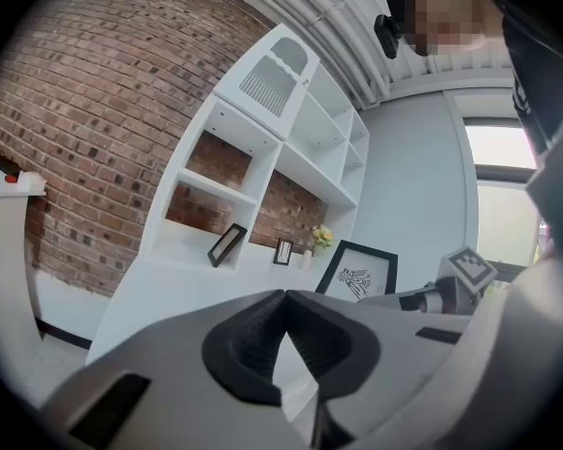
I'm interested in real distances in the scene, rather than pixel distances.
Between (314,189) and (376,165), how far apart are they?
2.527ft

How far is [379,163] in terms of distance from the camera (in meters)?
1.11

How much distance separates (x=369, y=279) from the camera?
20.1 centimetres

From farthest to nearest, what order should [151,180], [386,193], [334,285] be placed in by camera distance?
[386,193]
[151,180]
[334,285]

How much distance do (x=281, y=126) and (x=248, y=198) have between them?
0.28 metres

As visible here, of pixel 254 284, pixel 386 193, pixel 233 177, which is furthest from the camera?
pixel 386 193

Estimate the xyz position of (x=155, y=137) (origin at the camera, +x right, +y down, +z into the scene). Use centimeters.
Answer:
(-53.5, -36.3, 44.5)

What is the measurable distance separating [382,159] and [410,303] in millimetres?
1411

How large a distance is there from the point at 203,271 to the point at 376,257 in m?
0.41

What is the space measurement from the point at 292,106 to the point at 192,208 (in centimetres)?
60.6

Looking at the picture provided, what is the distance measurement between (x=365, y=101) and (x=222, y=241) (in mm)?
1832

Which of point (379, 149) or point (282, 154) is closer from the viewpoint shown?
point (282, 154)

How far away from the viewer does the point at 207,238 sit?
0.59 m

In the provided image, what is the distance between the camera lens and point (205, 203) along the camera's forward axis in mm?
633

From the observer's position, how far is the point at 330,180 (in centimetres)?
69.0

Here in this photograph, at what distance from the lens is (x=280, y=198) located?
2.933 feet

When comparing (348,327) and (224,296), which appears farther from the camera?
(224,296)

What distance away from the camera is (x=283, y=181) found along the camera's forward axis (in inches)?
35.04

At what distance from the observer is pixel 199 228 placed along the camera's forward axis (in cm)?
63.2

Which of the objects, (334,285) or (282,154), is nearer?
(334,285)

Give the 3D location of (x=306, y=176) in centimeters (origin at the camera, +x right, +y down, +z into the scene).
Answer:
(12.8, -25.3, 72.5)

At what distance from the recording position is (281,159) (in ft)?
2.05

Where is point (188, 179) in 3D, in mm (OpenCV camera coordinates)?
(-280, -133, 388)
